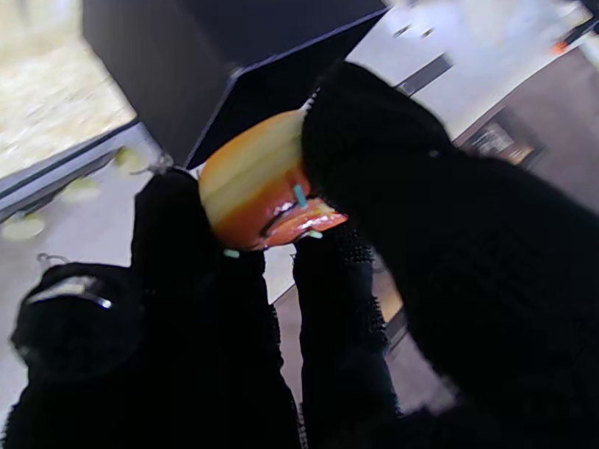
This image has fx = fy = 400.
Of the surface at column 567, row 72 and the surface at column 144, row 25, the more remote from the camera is the surface at column 567, row 72.
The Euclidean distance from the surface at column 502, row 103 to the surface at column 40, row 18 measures 90.9cm.
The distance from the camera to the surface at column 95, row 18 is 28.0cm.
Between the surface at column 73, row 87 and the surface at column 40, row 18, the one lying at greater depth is the surface at column 73, row 87.
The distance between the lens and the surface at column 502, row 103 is 91.1cm.
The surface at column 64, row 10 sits 28.2cm from the camera.
